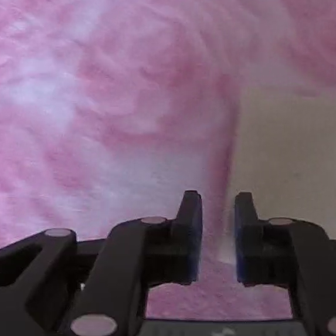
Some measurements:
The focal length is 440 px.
Input: Less than 20 inches between the lens and the pink rose-patterned blanket seen at x=27, y=26?
Output: yes
Input: What's the range from the camera to the point at x=262, y=36?
Output: 9.3 inches
Input: Estimate depth: the point at x=214, y=130.
Output: 8.2 inches
Input: What's the depth to the point at x=79, y=83?
Output: 8.3 inches
